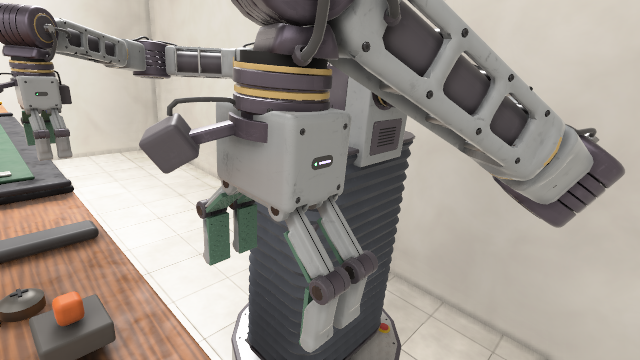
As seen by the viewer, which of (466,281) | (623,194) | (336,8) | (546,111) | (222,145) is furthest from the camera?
(466,281)

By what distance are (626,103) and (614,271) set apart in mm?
622

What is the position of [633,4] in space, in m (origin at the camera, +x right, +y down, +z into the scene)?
(1.027, -0.575, 1.088)

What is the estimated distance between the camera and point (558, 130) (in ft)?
0.949

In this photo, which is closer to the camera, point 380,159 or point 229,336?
point 380,159

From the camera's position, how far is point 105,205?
2.495 m

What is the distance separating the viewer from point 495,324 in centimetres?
160.7

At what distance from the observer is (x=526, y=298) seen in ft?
4.880

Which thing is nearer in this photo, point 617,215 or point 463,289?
point 617,215

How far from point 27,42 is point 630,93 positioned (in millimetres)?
1666

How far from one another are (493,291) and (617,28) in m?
1.155

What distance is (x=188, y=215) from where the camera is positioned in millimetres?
2458

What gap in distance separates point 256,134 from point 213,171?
3.205 meters

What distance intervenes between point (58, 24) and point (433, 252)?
171.9 cm

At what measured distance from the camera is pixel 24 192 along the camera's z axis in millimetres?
848

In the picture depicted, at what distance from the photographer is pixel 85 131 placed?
3.430 m

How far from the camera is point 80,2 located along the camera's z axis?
3.104 m

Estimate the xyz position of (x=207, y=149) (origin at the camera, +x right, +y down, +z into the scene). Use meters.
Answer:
(-1.097, -0.298, 3.238)

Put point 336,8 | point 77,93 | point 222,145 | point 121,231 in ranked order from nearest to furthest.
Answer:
1. point 336,8
2. point 222,145
3. point 121,231
4. point 77,93

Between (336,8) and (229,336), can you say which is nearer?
(336,8)

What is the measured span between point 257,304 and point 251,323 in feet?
0.286

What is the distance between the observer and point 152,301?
0.564 meters

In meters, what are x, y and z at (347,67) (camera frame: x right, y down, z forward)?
(0.021, -0.087, 0.258)
